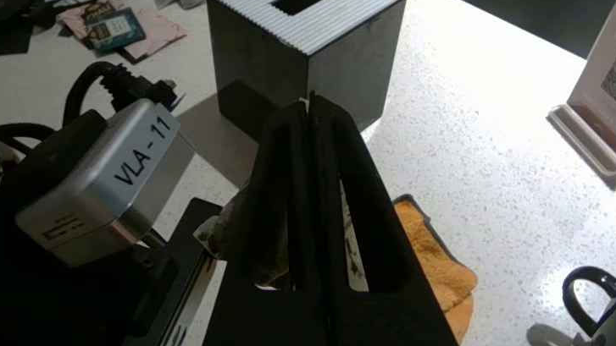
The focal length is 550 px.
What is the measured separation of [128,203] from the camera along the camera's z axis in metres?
0.183

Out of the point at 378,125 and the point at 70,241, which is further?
the point at 378,125

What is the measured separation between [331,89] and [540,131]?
272mm

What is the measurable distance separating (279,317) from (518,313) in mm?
449

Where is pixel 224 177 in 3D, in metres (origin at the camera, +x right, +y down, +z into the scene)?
(-0.090, 0.004, 0.564)

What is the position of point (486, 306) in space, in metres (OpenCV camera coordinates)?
(0.150, 0.113, 0.484)

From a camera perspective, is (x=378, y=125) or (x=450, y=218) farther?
(x=378, y=125)

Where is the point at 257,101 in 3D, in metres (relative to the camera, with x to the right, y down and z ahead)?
(-0.054, -0.073, 0.546)

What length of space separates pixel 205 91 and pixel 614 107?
44.6 cm

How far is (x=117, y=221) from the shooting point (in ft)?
0.597

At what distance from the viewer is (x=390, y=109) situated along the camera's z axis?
63.9 cm

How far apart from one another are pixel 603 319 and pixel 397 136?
269mm

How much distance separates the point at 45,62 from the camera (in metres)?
0.670

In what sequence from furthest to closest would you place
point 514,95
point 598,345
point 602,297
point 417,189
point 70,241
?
1. point 514,95
2. point 417,189
3. point 602,297
4. point 598,345
5. point 70,241

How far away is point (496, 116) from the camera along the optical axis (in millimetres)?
644

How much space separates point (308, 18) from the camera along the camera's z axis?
48.0 cm

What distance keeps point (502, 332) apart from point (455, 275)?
0.059m

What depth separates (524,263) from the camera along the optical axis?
51.4 centimetres

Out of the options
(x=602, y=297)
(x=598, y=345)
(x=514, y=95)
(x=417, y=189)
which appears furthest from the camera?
(x=514, y=95)

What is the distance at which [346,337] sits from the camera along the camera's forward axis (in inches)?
3.01

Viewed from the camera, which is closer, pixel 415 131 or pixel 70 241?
pixel 70 241

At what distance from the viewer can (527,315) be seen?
480mm

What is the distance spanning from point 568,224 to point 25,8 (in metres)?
0.736
